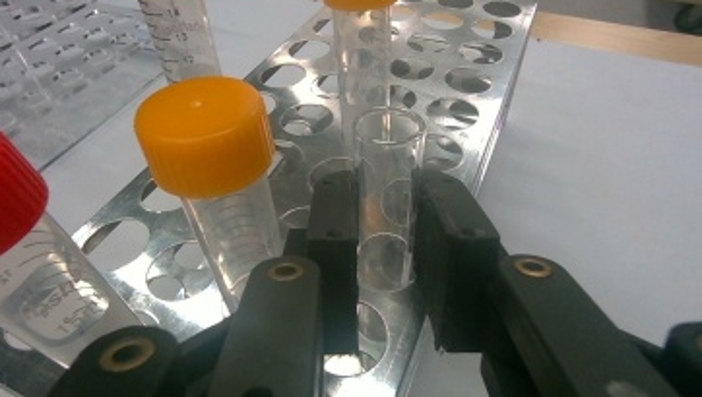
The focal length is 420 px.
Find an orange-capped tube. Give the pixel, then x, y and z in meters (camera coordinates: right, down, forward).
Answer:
(206, 142), at (-0.022, -0.008, 0.064)

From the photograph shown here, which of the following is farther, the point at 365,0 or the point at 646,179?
the point at 646,179

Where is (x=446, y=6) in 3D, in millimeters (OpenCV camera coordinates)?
(49, -97, 215)

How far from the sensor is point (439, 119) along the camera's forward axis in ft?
0.50

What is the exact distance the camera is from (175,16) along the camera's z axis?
11.2 cm

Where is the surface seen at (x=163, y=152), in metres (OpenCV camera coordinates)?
(-0.029, -0.007, 0.065)

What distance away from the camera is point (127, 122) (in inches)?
10.92

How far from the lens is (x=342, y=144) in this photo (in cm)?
14.2

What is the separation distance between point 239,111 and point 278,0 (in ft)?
1.23

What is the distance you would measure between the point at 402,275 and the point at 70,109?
25.3 cm

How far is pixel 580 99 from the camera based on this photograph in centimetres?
28.5

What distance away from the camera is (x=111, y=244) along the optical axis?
0.21 m

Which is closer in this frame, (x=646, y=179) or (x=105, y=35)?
(x=646, y=179)

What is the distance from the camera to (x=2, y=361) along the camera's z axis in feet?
0.32

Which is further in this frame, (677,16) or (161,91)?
(677,16)

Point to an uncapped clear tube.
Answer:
(386, 196)

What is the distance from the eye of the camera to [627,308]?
180 millimetres

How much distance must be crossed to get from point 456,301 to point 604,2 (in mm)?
2416

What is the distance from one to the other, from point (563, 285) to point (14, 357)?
0.12 metres
